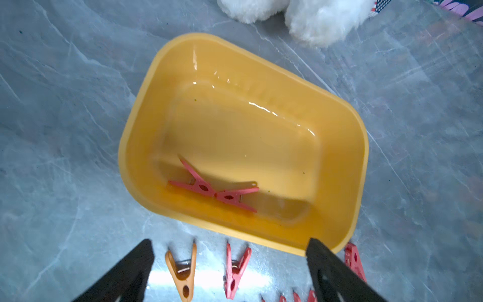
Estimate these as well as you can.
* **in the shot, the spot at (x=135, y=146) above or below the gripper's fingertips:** above
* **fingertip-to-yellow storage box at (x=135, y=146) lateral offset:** 9.3 centimeters to the left
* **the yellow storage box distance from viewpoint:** 16.0 centimeters
